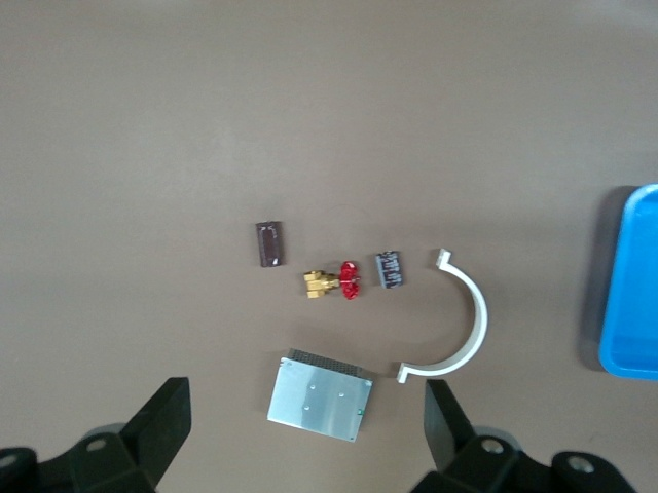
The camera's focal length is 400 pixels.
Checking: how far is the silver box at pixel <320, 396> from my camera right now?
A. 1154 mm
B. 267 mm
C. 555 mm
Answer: C.
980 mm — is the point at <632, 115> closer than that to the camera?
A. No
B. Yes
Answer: B.
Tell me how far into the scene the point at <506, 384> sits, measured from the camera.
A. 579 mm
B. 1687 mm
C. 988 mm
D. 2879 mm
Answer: A.
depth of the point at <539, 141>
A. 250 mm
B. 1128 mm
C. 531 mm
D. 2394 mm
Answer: C.
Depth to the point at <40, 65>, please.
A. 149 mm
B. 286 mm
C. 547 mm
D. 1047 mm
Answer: C.
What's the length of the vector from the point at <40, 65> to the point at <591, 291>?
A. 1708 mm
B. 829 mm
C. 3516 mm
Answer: B.
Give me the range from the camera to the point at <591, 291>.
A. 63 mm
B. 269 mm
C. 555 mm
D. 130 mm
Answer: C.
